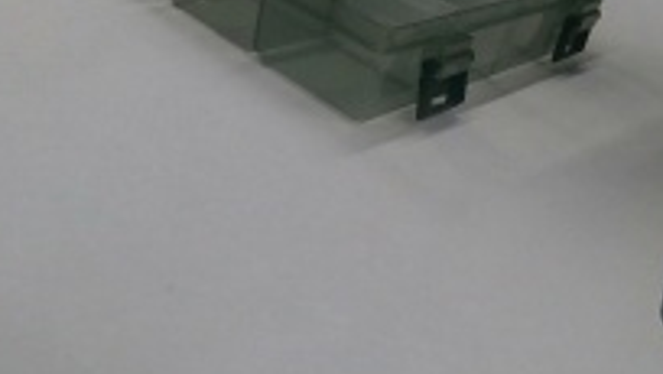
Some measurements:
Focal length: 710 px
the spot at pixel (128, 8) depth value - 12.5 inches.
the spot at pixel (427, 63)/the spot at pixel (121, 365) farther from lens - The spot at pixel (427, 63).
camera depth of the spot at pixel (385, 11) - 11.9 inches.
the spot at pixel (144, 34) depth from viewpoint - 11.8 inches.
